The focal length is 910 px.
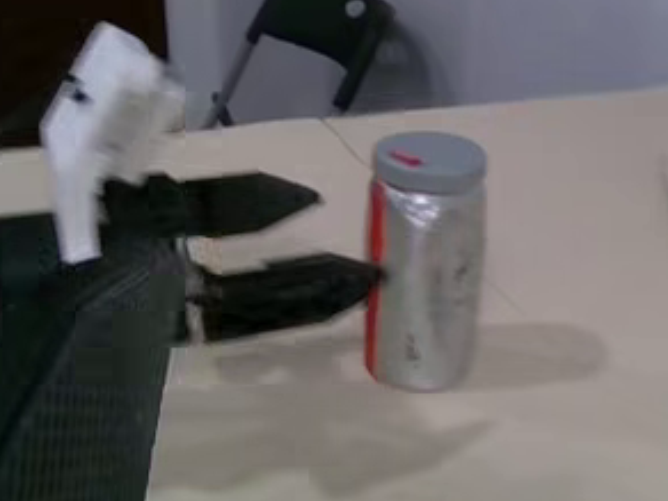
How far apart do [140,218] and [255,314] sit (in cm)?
5.5

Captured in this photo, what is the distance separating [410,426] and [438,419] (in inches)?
0.54

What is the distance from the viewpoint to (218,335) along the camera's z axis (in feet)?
1.137

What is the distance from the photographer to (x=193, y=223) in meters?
0.371

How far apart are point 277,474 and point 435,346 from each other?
8.8 cm

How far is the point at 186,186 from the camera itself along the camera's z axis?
1.233 feet

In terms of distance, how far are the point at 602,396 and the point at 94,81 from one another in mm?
263

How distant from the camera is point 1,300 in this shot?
322 millimetres

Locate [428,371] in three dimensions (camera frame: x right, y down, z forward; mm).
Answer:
(43, 54, 409)

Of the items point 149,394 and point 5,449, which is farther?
point 149,394

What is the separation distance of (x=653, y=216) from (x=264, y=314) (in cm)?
35.0

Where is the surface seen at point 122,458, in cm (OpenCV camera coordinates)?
(-1.9, 1.9, 8.5)

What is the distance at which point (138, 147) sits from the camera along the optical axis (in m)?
0.322

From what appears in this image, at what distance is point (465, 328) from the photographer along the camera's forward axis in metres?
0.408

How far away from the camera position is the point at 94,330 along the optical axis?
0.261ft

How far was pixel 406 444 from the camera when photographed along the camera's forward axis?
1.262ft

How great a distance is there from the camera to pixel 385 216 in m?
0.380

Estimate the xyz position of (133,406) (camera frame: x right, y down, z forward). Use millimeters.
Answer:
(-18, 14, 87)

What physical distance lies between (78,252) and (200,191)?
70 millimetres
